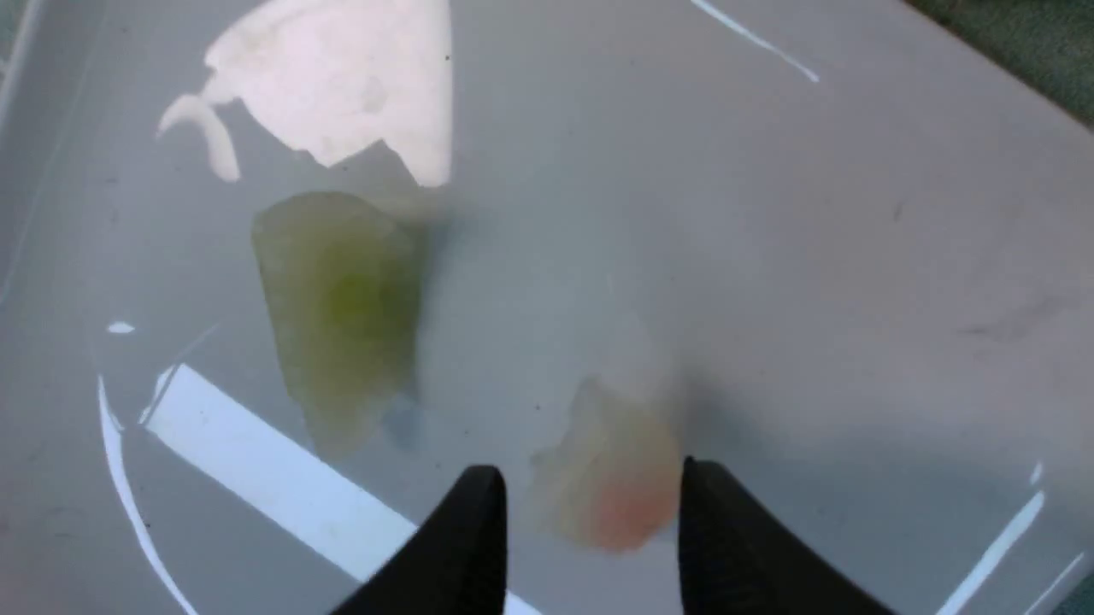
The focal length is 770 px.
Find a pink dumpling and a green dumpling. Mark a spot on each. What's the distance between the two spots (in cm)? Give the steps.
Pink dumpling: pixel (610, 478), depth: about 17.6 cm
Green dumpling: pixel (342, 307), depth: about 17.8 cm
Offset across the image: about 7.3 cm
Depth offset = 17.8 - 17.6 = 0.2 cm
Total distance = sqrt(offset across the image^2 + depth offset^2) = sqrt(7.3^2 + 0.2^2) = 7.3 cm
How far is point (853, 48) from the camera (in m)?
0.144
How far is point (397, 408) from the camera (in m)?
0.185
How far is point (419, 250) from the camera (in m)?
0.175
